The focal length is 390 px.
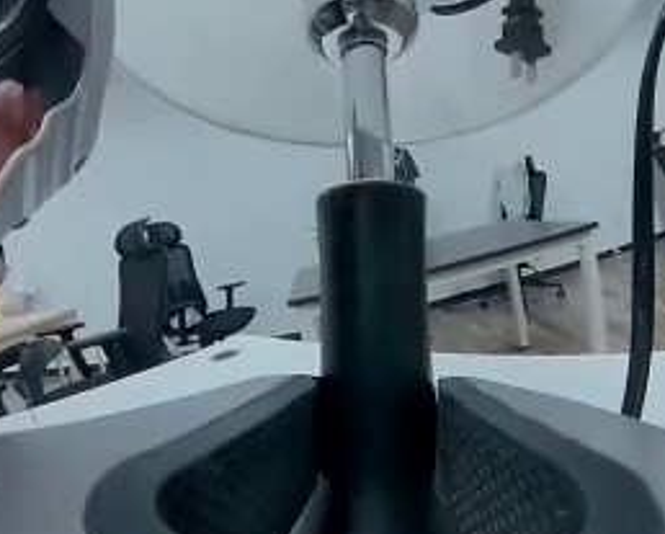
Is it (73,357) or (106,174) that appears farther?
(106,174)

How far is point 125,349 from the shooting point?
5.393 feet

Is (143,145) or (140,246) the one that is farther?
(143,145)

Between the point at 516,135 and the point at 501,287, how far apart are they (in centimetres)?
145.7

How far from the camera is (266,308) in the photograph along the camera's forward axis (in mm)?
3423

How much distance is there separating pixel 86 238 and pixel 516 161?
4.058 m

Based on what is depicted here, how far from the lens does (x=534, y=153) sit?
10.832ft

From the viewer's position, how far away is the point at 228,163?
10.750ft

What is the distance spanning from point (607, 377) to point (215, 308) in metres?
3.336

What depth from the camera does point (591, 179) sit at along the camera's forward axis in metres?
3.337

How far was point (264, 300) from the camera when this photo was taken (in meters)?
3.416

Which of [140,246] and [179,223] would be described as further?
[179,223]

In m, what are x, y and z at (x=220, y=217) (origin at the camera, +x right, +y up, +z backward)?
(-0.976, 0.405, -3.333)

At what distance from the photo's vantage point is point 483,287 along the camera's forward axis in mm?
3420

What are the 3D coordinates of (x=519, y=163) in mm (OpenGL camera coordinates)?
(1658, 879, -3113)

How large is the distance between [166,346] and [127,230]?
60.5 cm

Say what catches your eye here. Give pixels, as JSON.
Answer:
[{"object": "black cord", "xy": [645, 161]}, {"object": "black lamp stem", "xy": [377, 292]}]

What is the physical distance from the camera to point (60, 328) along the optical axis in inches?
72.20
